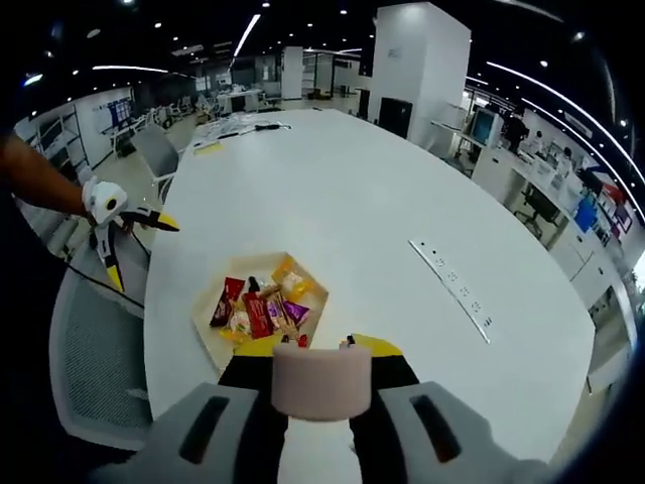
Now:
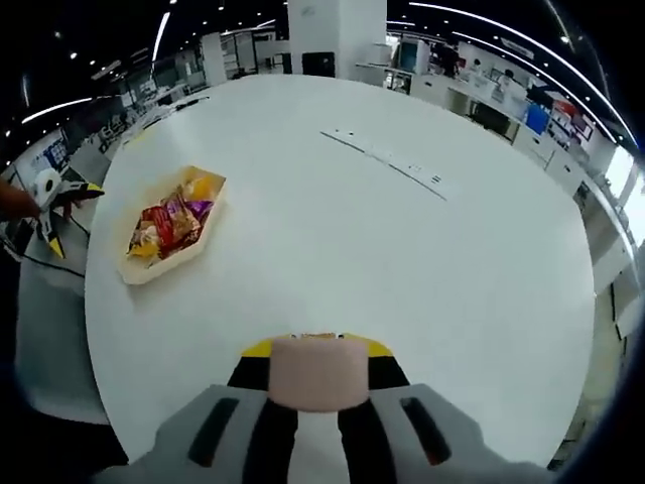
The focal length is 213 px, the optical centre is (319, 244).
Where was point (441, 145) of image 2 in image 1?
[501, 275]
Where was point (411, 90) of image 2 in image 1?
[478, 164]
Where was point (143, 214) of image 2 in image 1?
[228, 285]
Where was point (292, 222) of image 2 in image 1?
hidden
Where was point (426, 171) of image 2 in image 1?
[483, 312]
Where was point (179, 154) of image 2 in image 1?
[264, 209]
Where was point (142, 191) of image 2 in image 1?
[220, 240]
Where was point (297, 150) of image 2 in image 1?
[387, 263]
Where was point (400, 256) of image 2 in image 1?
hidden
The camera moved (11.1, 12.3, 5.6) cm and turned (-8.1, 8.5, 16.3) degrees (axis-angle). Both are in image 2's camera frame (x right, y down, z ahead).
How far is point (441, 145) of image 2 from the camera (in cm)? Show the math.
Match in image 1: (501, 275)
Lens distortion: too large to triangulate
Depth: about 39.3 cm
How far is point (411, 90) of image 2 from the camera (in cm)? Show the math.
Match in image 1: (478, 164)
Lens distortion: too large to triangulate
Depth: about 162.0 cm
